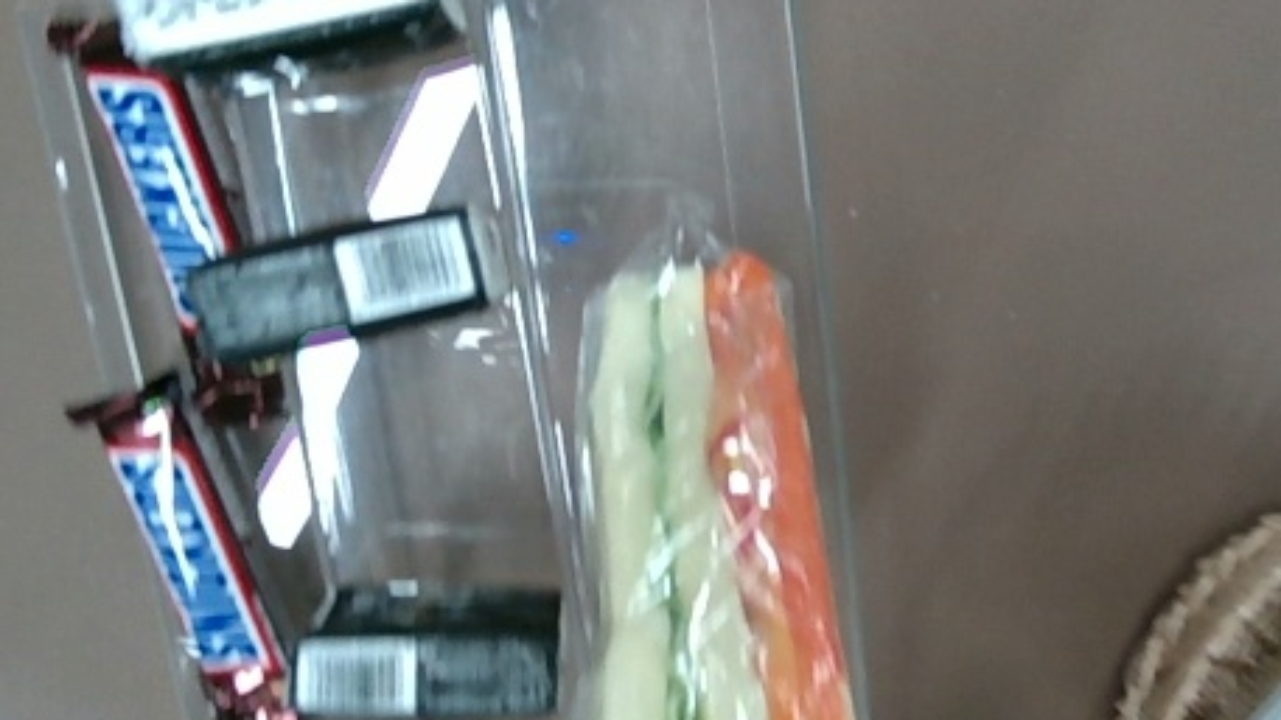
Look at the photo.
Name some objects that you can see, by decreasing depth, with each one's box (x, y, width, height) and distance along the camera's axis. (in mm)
- chocolate bar: [48, 20, 193, 313], 353 mm
- chocolate bar: [292, 583, 269, 137], 298 mm
- chocolate bar: [188, 207, 300, 154], 279 mm

